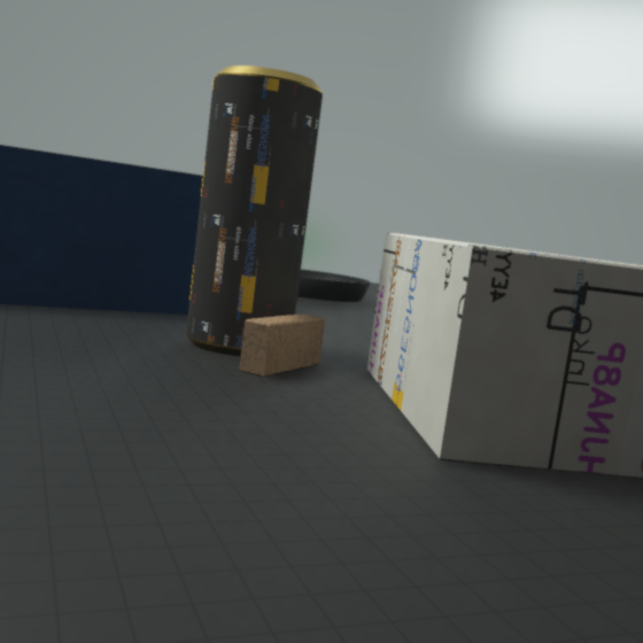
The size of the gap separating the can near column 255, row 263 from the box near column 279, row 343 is 0.6 cm.
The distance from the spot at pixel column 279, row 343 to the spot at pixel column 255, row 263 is 4.6 cm.
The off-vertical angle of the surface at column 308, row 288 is 20 deg.
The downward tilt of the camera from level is 7 deg.
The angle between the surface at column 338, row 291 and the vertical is 18 deg.
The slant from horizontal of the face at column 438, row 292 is 90 deg.
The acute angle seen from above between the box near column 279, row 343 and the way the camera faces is 27 deg.
